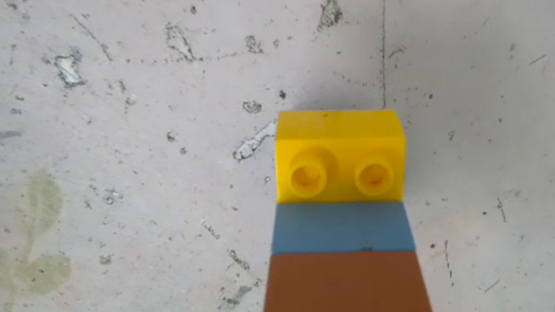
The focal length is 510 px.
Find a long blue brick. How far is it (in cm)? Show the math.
Pixel: (314, 227)
Edges: (274, 228), (409, 225)
Span in the image = sqrt((409 - 274)^2 + (228 - 225)^2) = 135 px
Physical span: about 3.1 cm
Distance = focal length * physical span / span in the image = 510 * 3.1 / 135 = 11.7 cm
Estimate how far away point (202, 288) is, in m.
0.20
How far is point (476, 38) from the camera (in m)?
0.17
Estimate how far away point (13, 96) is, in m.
0.17
